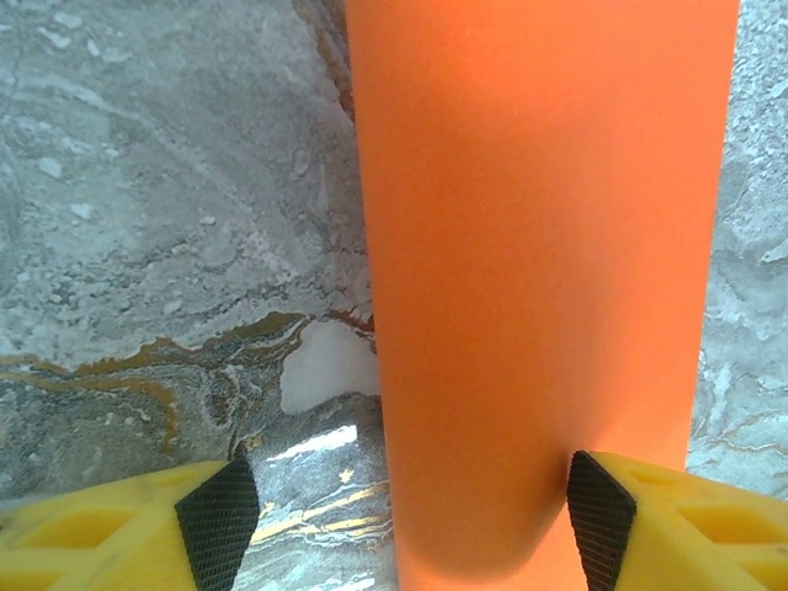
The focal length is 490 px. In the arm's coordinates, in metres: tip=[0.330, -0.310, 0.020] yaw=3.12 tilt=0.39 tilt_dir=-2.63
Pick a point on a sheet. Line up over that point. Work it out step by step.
Sheet: pixel (530, 246)
Going straight down, the gripper lands at: (395, 458)
Error right in the image ~ 0.025 m
Error up in the image ~ 0.043 m
Image right, in the arm's axes = (cos(yaw), sin(yaw)) = (cos(3.12), sin(3.12)) = (-1.000, 0.022)
Image up, in the arm's axes = (-sin(yaw), cos(yaw)) = (-0.022, -1.000)
Move = error right * image right + error up * image up = 0.025 * (-1.000, 0.022) + 0.043 * (-0.022, -1.000) = (-0.026, -0.042) m
New position = tip + move = (0.330, -0.310) + (-0.026, -0.042) = (0.304, -0.352) m
Distance to move = sqrt((-0.026)**2 + (-0.042)**2) = 0.049 m
Lined up before moving (within 0.02 m)? 0.049 >= 0.02, so no
